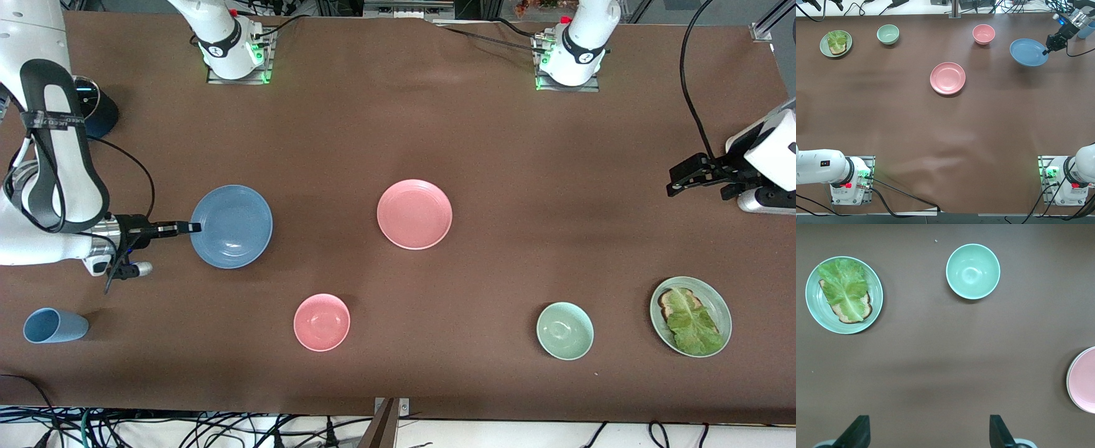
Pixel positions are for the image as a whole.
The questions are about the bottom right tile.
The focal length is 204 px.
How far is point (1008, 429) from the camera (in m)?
0.594
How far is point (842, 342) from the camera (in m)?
0.564
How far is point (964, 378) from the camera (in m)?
0.579
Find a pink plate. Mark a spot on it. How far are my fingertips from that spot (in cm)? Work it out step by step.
Where the fingertips would meet: at (930, 419), depth ≈ 16.4 cm
Pink plate: at (1091, 380), depth ≈ 58.3 cm
Ahead = object depth − fingertip depth = 58.3 − 16.4 = 41.9 cm
Right of the fingertips ≈ 43.8 cm
Down from the fingertips ≈ 4.7 cm
Total distance = √(ahead² + right² + down²) = √(41.9² + 43.8² + 4.7²) = 60.8 cm
